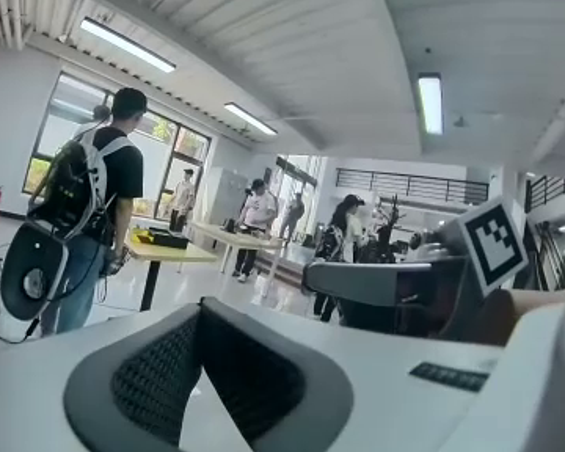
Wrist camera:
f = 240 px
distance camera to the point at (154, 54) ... 186.7 centimetres
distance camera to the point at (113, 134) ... 88.6 centimetres
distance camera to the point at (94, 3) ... 127.6 centimetres
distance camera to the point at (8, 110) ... 155.1 centimetres
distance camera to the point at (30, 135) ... 194.7 centimetres
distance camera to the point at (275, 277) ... 461.3 centimetres
